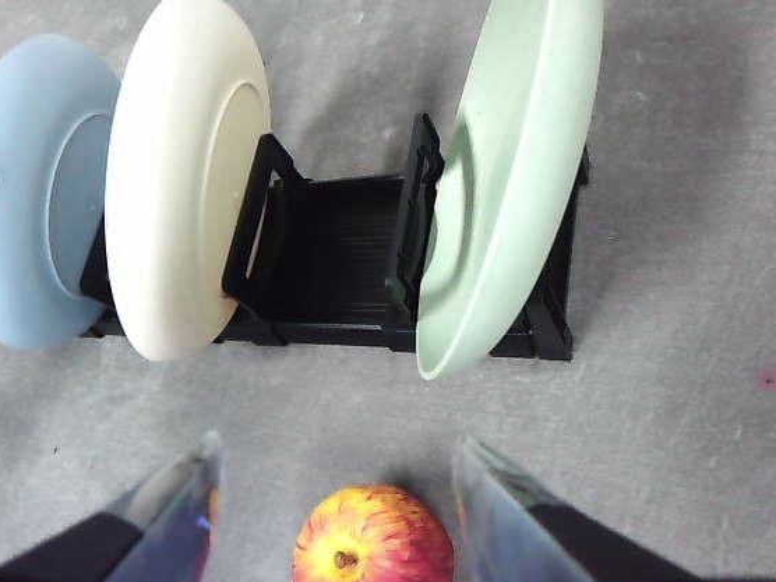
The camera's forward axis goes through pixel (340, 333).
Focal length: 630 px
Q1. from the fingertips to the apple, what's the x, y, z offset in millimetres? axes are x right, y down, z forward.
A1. (14, 69, 137)

